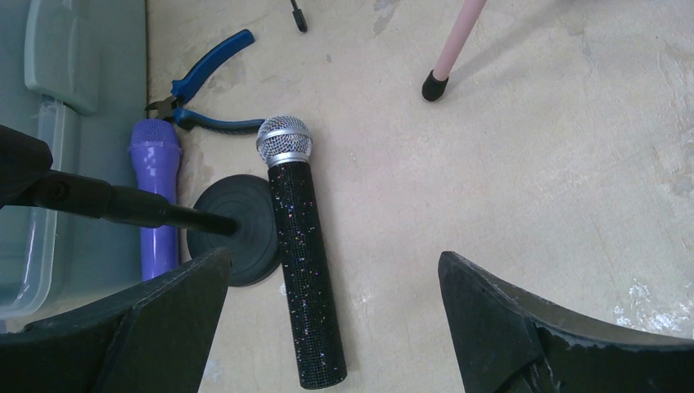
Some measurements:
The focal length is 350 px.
### Someone behind the camera has a finger on the purple microphone at [155, 147]. Should I tell them to slide it right or left to reach the black-silver microphone at [282, 143]?
A: left
B: right
B: right

### One statement says the purple microphone at [155, 147] is right of the image centre; another says it is left. Which should be accepted, the first or the second?
A: the first
B: the second
B: the second

